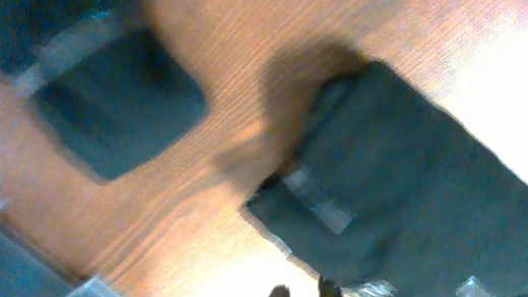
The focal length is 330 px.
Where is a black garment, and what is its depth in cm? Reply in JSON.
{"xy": [443, 220], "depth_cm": 18.4}
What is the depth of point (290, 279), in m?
0.27
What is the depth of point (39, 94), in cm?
21.2
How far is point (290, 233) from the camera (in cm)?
19.7
